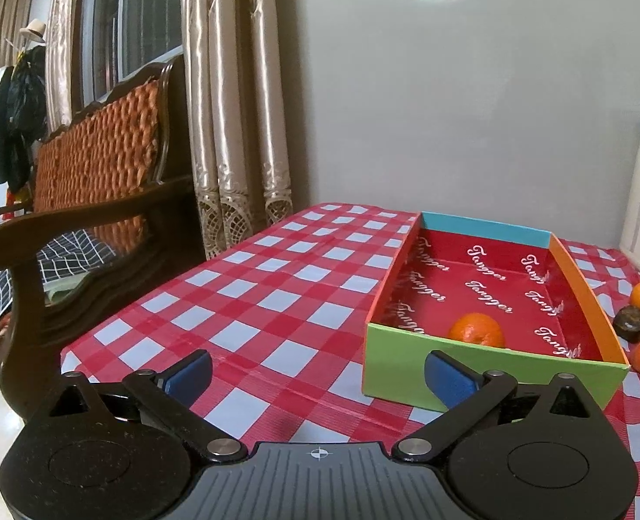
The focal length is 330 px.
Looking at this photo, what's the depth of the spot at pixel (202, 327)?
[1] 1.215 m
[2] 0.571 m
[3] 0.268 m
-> [3]
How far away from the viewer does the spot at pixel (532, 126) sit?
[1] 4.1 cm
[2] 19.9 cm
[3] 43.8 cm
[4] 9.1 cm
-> [3]
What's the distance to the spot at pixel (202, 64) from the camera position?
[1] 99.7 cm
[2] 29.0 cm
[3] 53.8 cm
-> [3]
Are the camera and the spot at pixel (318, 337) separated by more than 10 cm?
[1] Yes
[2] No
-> [1]
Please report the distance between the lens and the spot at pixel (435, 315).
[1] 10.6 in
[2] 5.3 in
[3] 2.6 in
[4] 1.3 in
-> [1]
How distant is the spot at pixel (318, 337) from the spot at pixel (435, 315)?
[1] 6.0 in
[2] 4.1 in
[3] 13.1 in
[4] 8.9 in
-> [2]
